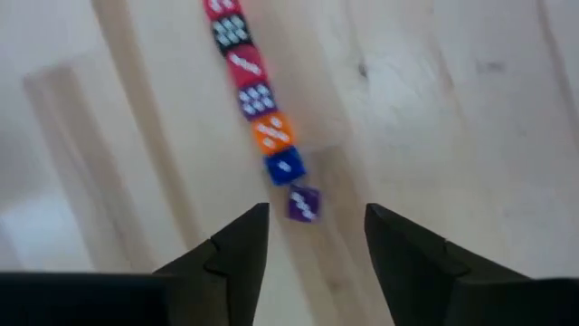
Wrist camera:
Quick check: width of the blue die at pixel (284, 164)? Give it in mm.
Maybe 13 millimeters.
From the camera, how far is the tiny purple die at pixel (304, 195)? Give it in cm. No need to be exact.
It's 12 centimeters away.
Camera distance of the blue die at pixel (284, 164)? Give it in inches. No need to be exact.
Around 5 inches.
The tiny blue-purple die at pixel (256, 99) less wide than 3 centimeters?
Yes
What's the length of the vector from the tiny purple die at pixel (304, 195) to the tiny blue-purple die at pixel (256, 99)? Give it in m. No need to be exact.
Roughly 0.04 meters.
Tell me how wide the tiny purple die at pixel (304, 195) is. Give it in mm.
I'd put it at 12 millimeters.
